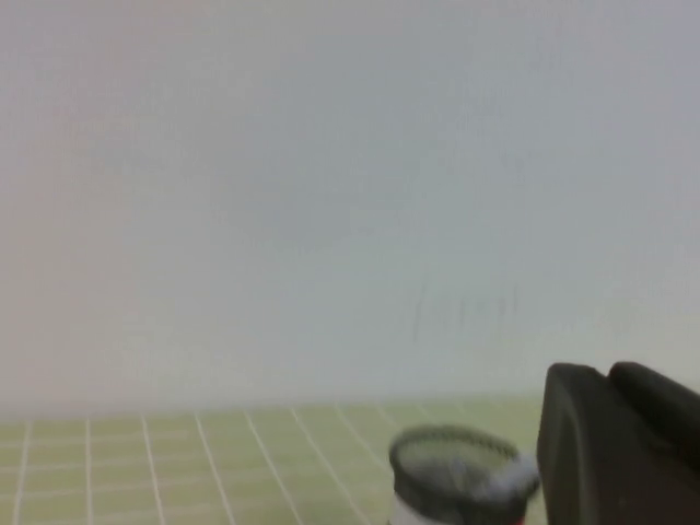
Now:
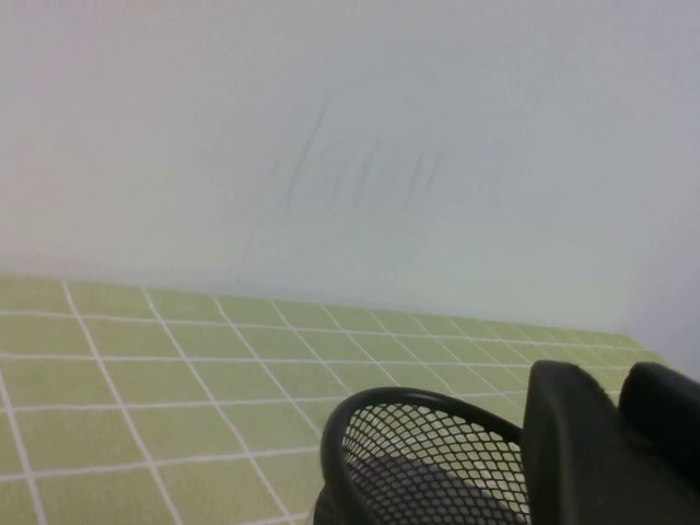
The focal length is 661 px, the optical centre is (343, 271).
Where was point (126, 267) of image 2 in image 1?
[324, 389]
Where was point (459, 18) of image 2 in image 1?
[499, 194]
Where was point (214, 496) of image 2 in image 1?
[380, 504]
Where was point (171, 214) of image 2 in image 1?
[344, 353]
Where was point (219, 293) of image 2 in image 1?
[383, 396]
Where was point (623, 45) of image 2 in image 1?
[640, 170]
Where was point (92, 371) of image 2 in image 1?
[312, 449]
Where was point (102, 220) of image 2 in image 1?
[306, 364]
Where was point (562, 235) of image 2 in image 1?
[644, 310]
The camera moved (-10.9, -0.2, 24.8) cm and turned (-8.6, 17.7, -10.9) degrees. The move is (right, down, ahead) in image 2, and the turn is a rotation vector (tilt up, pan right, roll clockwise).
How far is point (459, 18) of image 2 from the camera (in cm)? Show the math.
Same point in image 1: (499, 194)
Lens distortion: small
Without the rotation = (499, 194) rotated by (8.6, -17.7, 10.9) degrees = (315, 106)
Shift in x = 315 − 459 = -144 px
Pixels from centre = 315 − 343 = -28 px
Depth = (focal length × move right − pixels from centre × move ahead) ÷ shift = (661 × (-10.9) − (-28) × 24.8) ÷ (-144) = (-7204.9 − (-694.4)) ÷ (-144) = -6510.5 ÷ (-144) = 45.2 cm
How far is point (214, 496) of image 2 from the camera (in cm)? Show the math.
Same point in image 1: (380, 504)
Lens distortion: small
Without the rotation = (380, 504) rotated by (8.6, -17.7, 10.9) degrees = (140, 387)
Shift in y = 387 − 496 = -109 px
Pixels from centre = 387 − 271 = 116 px
Depth = (focal length × move down − pixels from centre × move ahead) ÷ shift = (661 × (-0.2) − 116 × 24.8) ÷ (-109) = (-132.2 − 2876.8) ÷ (-109) = -3009 ÷ (-109) = 27.6 cm
